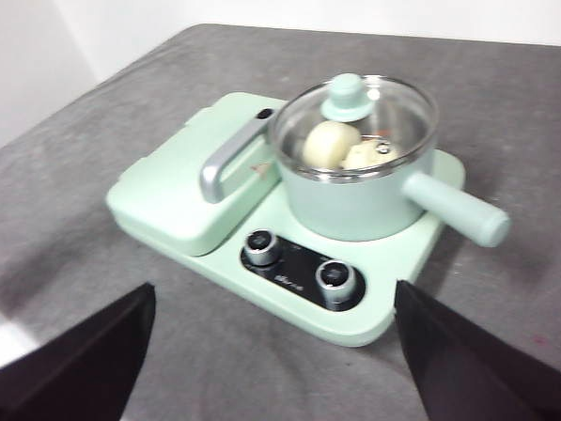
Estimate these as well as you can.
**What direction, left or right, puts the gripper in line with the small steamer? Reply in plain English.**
In this image, the small steamer sits on the gripper's right.

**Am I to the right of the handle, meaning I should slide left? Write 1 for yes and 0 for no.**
0

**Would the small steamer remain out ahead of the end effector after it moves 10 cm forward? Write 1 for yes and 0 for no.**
1

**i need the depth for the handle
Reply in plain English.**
The estimated depth of the handle from the camera is 34.2 cm.

